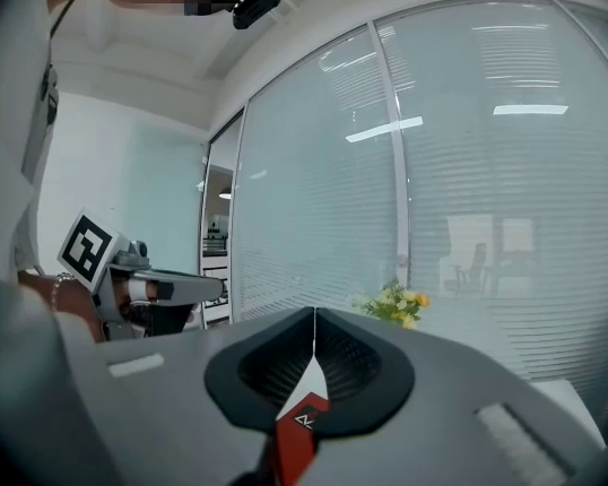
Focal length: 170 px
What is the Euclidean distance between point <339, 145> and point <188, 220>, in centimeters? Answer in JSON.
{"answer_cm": 189.8}
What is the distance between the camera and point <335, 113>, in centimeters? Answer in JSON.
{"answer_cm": 62.3}
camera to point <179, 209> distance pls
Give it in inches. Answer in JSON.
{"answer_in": 66.7}
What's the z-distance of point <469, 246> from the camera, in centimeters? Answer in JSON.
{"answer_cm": 35.4}
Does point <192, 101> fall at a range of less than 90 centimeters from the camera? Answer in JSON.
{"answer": false}
